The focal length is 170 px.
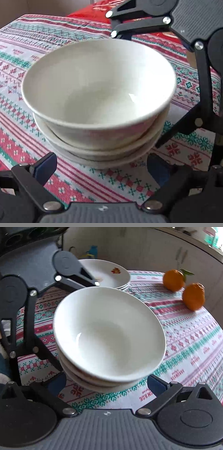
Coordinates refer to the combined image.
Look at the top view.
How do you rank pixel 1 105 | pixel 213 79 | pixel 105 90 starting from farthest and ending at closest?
1. pixel 213 79
2. pixel 1 105
3. pixel 105 90

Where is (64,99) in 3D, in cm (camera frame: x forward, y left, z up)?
(15.8, 4.4, 1.1)

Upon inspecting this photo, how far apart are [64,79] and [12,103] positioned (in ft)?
0.395

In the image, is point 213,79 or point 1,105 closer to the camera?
point 1,105

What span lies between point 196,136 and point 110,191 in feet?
0.389

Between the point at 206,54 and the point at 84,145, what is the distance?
117 millimetres

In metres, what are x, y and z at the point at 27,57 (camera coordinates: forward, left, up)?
(0.294, 0.162, 0.107)

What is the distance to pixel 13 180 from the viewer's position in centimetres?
8.9

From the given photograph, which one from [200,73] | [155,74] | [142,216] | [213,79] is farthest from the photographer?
[213,79]

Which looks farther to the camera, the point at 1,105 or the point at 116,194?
the point at 1,105

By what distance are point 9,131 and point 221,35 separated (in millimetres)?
250

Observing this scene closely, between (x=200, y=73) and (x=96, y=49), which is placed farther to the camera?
(x=96, y=49)

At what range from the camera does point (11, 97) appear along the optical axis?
229 millimetres

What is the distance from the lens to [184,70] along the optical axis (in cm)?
26.8

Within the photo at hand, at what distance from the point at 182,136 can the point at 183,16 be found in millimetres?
131

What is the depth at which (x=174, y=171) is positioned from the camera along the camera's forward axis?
0.107 m

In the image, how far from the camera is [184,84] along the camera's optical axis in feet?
0.810

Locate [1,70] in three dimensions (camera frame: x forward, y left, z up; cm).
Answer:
(27.2, 20.7, 7.9)

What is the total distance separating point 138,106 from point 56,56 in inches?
3.55

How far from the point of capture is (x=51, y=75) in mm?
145

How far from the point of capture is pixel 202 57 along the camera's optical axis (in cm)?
12.1

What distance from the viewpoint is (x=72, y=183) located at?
157 millimetres

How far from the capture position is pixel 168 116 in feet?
0.687
